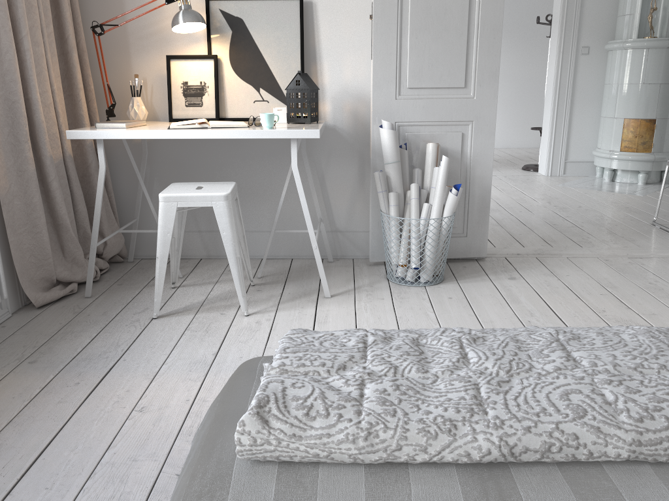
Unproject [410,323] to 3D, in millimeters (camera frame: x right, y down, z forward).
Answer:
(317, 314, 2410)

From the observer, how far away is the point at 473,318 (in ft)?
8.09

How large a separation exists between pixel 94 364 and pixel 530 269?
2.19 m

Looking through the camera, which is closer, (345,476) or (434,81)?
(345,476)

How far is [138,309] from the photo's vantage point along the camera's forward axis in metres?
2.58

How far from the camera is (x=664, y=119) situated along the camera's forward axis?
5409 mm

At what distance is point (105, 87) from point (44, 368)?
1671 millimetres

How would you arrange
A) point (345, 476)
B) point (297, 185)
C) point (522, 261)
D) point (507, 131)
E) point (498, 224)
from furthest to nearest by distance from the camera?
point (507, 131)
point (498, 224)
point (522, 261)
point (297, 185)
point (345, 476)

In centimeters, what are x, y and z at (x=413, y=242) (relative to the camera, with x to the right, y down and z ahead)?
(39, -3, 284)

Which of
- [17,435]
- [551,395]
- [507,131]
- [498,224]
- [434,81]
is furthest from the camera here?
[507,131]

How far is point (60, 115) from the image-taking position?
8.81 ft

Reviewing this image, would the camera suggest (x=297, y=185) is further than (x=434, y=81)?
No

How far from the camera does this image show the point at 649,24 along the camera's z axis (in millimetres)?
5365

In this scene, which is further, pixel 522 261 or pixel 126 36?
pixel 522 261

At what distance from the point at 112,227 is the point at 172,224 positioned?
86 centimetres

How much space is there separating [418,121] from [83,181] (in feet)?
5.70

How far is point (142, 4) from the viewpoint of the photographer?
2797 millimetres

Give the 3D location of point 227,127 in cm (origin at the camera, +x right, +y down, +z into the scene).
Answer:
(-48, -54, 258)

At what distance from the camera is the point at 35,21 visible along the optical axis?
2.52m

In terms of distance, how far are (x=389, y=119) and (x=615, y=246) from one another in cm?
167

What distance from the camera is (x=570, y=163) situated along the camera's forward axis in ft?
20.2

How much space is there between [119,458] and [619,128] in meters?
5.49

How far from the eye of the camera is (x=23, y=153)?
244cm
